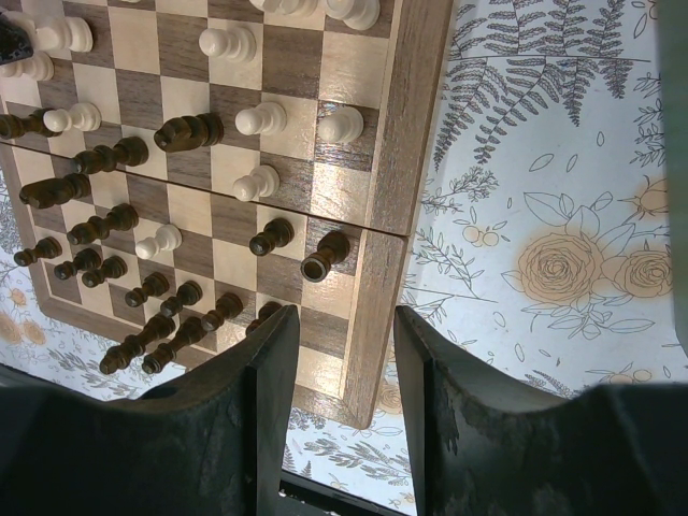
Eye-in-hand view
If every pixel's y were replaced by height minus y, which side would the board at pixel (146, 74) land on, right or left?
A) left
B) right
A
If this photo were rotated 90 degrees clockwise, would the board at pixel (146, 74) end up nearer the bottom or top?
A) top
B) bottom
A
